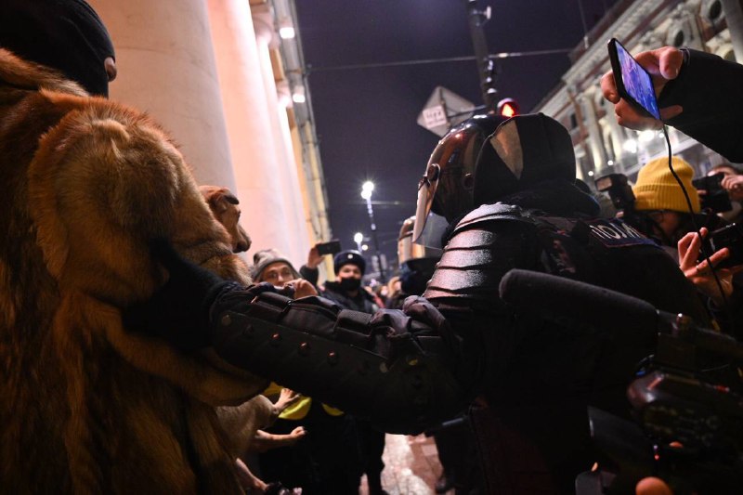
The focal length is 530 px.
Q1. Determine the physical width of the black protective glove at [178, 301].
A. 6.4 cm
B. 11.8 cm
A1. B.

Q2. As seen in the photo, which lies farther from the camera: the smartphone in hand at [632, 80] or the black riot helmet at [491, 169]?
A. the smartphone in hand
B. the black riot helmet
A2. B.

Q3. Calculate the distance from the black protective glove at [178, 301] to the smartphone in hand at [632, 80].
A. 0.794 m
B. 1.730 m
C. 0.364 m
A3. A.

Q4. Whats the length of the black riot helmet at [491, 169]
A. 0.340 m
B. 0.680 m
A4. A.

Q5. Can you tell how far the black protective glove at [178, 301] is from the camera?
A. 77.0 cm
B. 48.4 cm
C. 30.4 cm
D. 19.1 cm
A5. A.

